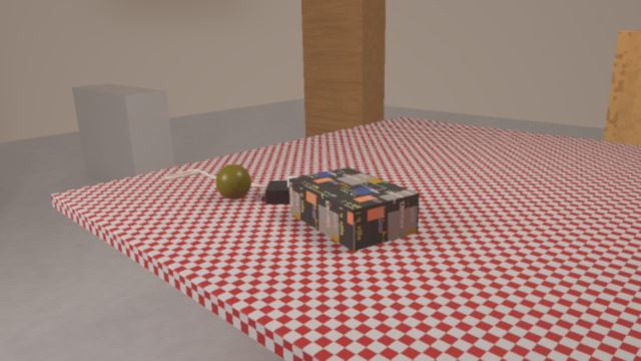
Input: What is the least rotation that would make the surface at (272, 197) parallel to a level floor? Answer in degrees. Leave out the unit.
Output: 90
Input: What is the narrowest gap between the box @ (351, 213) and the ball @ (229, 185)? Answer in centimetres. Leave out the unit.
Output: 11.0
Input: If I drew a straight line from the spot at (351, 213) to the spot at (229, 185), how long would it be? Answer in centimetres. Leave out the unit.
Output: 29.8
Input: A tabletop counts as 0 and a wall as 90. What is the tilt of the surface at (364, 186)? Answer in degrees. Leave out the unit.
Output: 0
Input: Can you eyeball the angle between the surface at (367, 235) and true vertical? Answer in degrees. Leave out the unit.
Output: 0
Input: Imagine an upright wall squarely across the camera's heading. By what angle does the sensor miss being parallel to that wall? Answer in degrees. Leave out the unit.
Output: 17
